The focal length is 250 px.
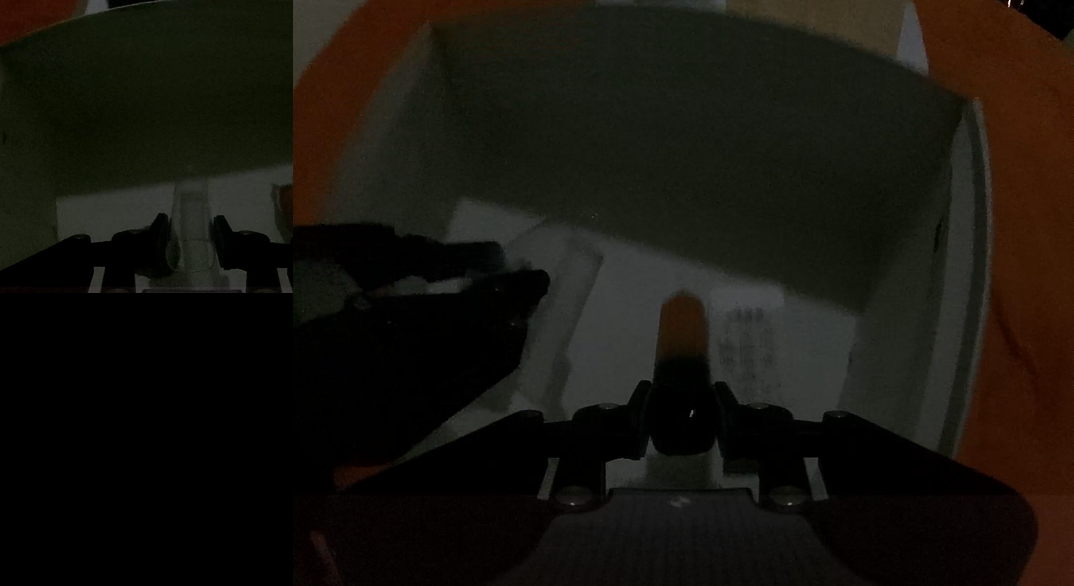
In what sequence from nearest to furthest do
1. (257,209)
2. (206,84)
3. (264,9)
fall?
(264,9)
(257,209)
(206,84)

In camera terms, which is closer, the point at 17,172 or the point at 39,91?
the point at 17,172

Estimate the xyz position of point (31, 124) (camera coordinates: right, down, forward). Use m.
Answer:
(-0.111, -0.022, 0.220)

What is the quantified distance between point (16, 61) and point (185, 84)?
16.1 centimetres

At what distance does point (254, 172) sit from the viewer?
8.13 inches

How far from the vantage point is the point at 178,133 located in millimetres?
237

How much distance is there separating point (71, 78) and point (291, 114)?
8.71 inches

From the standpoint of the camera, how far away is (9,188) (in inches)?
6.76

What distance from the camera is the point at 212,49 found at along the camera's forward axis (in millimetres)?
199

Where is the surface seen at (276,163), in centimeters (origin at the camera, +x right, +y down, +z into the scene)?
(11.9, 1.5, 20.6)

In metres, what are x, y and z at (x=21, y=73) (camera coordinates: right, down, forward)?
(-0.116, -0.066, 0.200)

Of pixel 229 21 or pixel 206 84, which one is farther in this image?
pixel 206 84

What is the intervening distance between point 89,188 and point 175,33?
15.8 centimetres

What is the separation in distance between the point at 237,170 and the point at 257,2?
147 millimetres

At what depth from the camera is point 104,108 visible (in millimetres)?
256

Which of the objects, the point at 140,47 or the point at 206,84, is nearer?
the point at 140,47

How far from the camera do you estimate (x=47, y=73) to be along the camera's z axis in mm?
209

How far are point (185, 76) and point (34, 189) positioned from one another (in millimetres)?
173

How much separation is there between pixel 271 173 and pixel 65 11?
43.1cm

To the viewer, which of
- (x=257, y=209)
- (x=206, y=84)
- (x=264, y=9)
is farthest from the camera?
(x=206, y=84)

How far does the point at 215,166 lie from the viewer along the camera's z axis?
0.709 feet

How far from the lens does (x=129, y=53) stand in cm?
20.1

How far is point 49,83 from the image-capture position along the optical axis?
21.9cm
